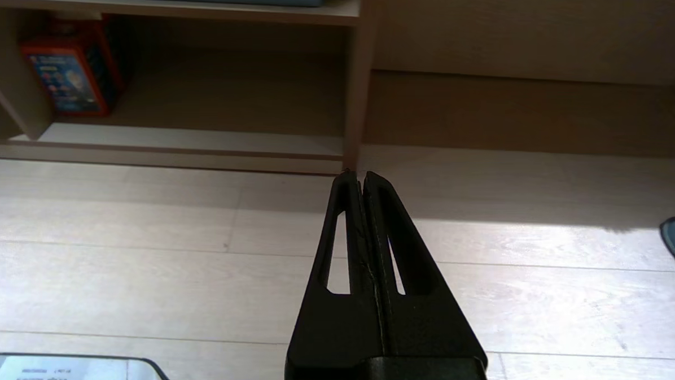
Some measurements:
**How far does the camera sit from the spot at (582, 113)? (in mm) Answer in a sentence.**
The spot at (582, 113) lies at roughly 1222mm from the camera.

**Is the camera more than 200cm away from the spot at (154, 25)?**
no

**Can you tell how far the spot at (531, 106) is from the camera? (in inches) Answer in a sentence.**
Looking through the camera, the spot at (531, 106) is about 48.6in away.

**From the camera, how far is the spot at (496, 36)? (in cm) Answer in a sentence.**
In this image, the depth of the spot at (496, 36) is roughly 121.6cm.

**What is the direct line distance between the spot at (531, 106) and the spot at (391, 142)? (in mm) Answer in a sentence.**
The vector from the spot at (531, 106) to the spot at (391, 142) has a length of 534mm.

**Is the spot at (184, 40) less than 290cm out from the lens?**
yes

